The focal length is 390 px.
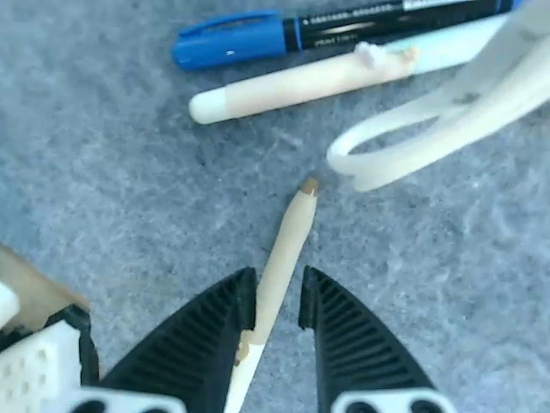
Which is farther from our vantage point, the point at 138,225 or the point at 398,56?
the point at 138,225

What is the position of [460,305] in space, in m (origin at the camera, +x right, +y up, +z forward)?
(0.066, -0.037, 0.146)

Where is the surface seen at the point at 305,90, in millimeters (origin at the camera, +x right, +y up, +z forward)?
(7, 40, 135)

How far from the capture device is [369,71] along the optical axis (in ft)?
0.433

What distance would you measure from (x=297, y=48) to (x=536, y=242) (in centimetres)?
11.0

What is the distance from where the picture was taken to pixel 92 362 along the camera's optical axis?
0.168m

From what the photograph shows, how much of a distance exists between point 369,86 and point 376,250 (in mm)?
61

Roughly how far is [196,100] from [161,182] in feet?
0.118

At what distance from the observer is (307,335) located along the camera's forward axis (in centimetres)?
15.6

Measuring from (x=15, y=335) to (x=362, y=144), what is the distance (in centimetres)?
16.9

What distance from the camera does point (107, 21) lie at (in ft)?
0.484

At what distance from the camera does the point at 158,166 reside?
153 millimetres

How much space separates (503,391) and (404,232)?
2.88 inches

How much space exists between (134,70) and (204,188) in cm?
5.2

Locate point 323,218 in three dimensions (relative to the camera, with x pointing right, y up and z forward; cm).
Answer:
(1.5, -0.5, 14.9)

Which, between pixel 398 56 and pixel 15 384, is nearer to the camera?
pixel 398 56

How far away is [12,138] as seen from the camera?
0.516ft

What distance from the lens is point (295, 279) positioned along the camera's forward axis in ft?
0.501

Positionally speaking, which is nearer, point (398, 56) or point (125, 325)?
point (398, 56)

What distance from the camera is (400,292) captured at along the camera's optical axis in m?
0.148

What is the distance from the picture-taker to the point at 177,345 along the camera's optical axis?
3.60 inches
